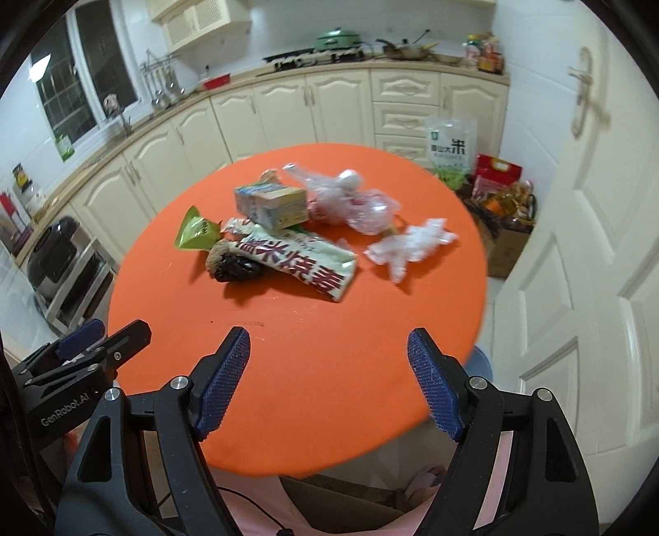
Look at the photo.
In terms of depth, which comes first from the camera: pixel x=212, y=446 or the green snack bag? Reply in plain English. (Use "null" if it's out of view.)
Out of pixel x=212, y=446 and the green snack bag, closest to the camera is pixel x=212, y=446.
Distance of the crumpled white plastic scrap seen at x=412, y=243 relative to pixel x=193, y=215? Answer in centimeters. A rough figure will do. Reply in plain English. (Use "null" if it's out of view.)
The estimated distance from the crumpled white plastic scrap seen at x=412, y=243 to pixel x=193, y=215 is 29 cm.
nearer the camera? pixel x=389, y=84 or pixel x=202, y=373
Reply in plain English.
Out of pixel x=389, y=84 and pixel x=202, y=373, closest to the camera is pixel x=202, y=373.
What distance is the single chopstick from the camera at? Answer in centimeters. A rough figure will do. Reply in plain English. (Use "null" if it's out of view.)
null
